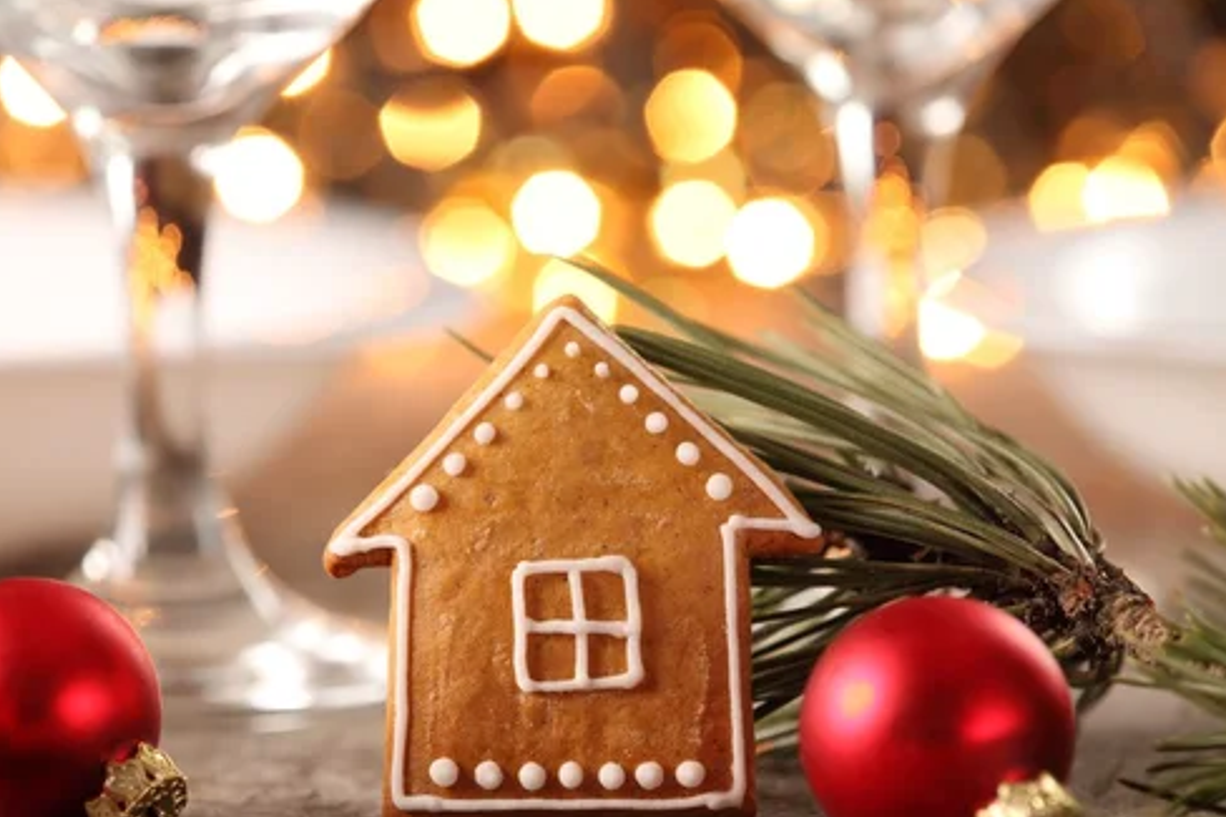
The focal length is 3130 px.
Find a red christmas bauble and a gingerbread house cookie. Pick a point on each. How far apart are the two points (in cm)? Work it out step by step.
Red christmas bauble: pixel (930, 725), depth ≈ 47.4 cm
Gingerbread house cookie: pixel (571, 597), depth ≈ 51.0 cm
Gap in the image plane ≈ 5.6 cm
Depth gap = 51.0 - 47.4 = 3.6 cm
Straight-line distance = sqrt(gap in the image plane^2 + depth gap^2) = sqrt(5.6^2 + 3.6^2) = 6.7 cm
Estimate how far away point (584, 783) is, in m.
0.506
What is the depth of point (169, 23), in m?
0.643
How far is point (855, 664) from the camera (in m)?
0.482
